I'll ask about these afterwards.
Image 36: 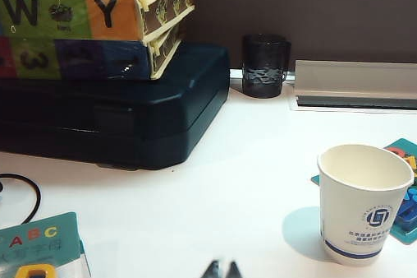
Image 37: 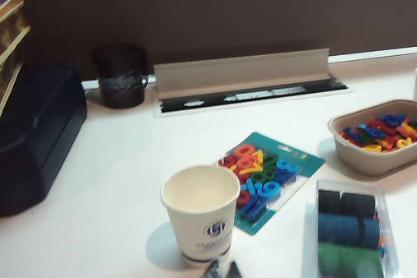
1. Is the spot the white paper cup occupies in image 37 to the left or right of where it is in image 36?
Left.
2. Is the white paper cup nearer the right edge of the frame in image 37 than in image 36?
No.
